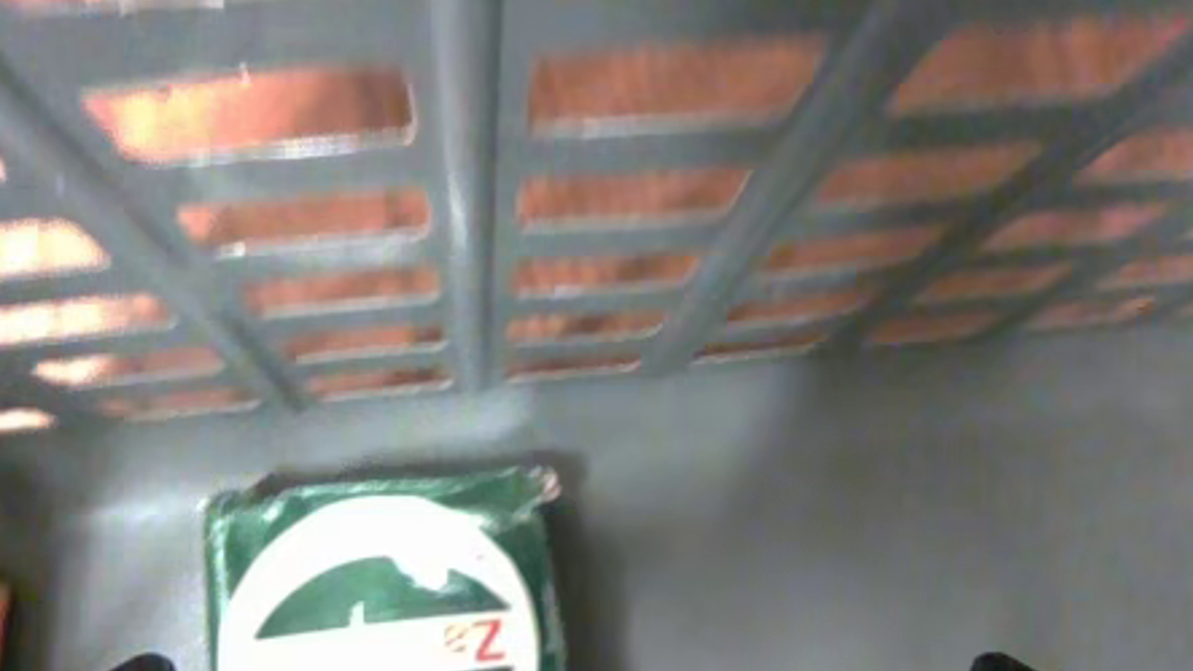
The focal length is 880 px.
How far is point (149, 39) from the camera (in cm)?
6.8
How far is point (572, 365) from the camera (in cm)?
17.3
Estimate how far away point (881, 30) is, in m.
0.078
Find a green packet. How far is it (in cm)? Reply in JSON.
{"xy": [383, 615], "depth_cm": 15.6}
